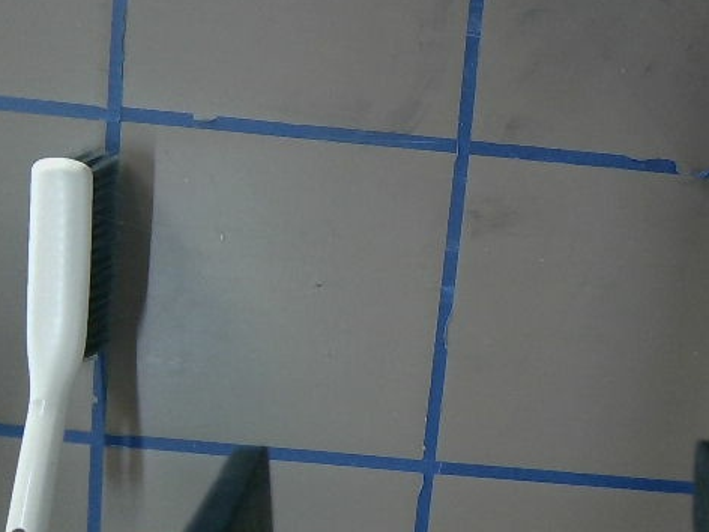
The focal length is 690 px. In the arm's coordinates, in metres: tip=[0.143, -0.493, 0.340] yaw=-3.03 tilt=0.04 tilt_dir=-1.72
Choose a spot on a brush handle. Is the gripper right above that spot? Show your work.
Brush handle: at (60, 184)
Spot straight below the gripper: (440, 262)
Gap right in the picture ≈ -0.238 m
Gap up in the picture ≈ 0.062 m
Picture right, in the arm's axes = (cos(yaw), sin(yaw)) = (cos(-3.03), sin(-3.03)) = (-0.994, -0.111)
Picture up, in the arm's axes = (-sin(yaw), cos(yaw)) = (0.111, -0.994)
Move = gap right * picture right + gap up * picture up = -0.238 * (-0.994, -0.111) + 0.062 * (0.111, -0.994) = (0.243, -0.035) m
Goal = tip + move = (0.143, -0.493) + (0.243, -0.035) = (0.386, -0.528) m
Length of the move = sqrt(0.243^2 + (-0.035)^2) = 0.246 m
Lined up (within 0.02 m)? 0.246 >= 0.02, so no
